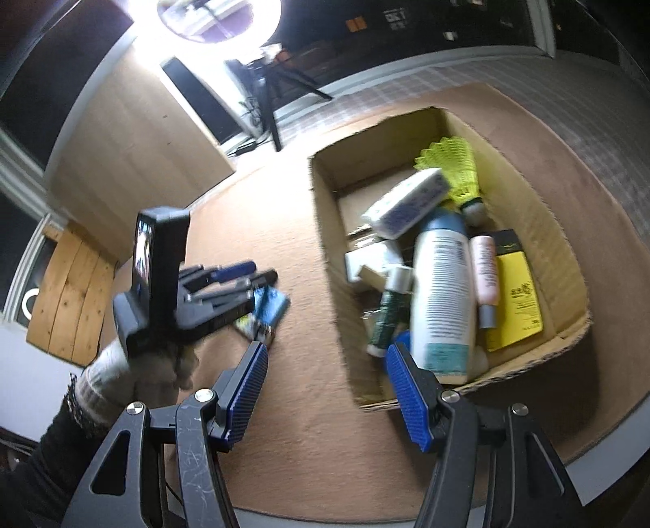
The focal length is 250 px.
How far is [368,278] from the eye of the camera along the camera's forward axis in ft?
0.633

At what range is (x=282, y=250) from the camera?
30.0 centimetres

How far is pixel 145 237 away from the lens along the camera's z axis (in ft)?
0.509

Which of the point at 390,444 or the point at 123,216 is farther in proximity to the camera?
the point at 123,216

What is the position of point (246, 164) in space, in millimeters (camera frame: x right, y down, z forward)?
(-167, -248, 467)

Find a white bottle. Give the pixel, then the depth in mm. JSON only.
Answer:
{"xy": [442, 296], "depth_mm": 150}

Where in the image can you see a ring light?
[215,16]

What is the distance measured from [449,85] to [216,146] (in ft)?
1.558

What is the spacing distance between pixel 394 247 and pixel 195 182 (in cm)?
48.4

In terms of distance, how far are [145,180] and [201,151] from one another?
0.567 ft

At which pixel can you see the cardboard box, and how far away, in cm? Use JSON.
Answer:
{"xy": [535, 233], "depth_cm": 14.2}

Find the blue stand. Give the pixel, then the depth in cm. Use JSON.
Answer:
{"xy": [270, 304], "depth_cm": 26.0}

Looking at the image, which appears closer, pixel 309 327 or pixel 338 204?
pixel 309 327

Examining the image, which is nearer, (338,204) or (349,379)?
(349,379)

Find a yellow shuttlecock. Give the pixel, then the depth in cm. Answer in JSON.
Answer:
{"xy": [455, 162], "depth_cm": 18.1}

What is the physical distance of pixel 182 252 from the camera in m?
0.162

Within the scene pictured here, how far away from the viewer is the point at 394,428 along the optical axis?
167 millimetres

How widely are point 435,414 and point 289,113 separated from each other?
61.2 cm

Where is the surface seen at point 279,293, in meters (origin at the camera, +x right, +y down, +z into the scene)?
(-0.049, 0.012, 0.264)

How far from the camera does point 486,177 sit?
0.187 meters

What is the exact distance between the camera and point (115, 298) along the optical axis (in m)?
0.184

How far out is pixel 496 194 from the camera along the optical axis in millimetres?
182
